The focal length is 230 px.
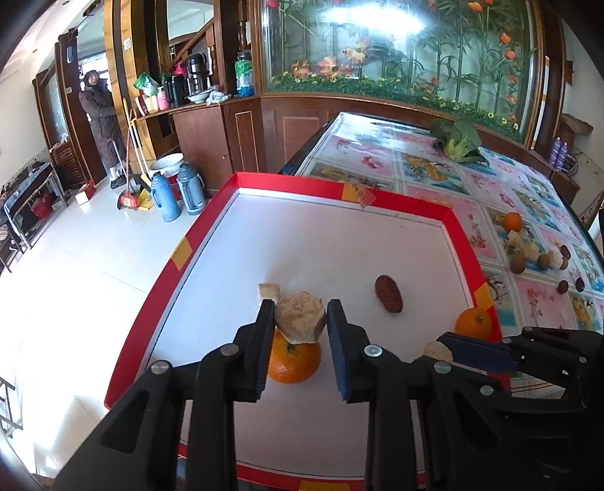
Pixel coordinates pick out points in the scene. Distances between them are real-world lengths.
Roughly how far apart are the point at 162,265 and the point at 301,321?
136.8 centimetres

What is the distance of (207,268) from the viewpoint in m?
0.188

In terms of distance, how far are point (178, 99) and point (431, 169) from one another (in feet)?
5.000

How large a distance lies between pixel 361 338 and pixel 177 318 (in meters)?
0.137

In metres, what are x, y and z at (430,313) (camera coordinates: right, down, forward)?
(0.106, 0.052, 0.162)

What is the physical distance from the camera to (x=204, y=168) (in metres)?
1.458

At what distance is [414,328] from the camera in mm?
153

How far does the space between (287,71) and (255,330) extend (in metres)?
1.481

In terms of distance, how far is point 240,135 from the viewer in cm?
129.2

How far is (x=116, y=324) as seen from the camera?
0.917m

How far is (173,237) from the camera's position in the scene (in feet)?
4.496

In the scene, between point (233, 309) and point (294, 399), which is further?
point (233, 309)

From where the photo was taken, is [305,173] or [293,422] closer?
[293,422]

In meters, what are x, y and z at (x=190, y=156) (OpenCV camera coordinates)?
(-0.764, -0.650, 1.407)

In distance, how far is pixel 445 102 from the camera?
3.118 ft

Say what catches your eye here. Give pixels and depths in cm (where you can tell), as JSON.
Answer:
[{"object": "orange", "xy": [293, 361], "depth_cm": 11.2}, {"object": "aquarium", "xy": [396, 42]}, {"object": "tray", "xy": [211, 212], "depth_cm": 21.4}, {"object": "worktop", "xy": [427, 170], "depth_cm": 36.1}]

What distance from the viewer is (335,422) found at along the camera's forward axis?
4.28 inches

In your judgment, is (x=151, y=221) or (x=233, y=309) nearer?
(x=233, y=309)
